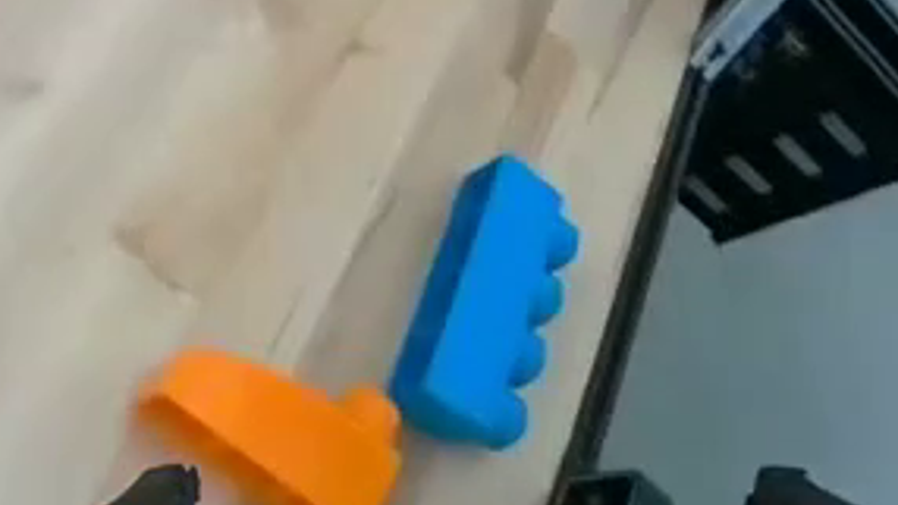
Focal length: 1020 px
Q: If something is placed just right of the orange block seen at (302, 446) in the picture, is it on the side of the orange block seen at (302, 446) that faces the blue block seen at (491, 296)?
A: yes
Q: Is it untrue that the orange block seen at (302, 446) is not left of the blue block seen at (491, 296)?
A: yes
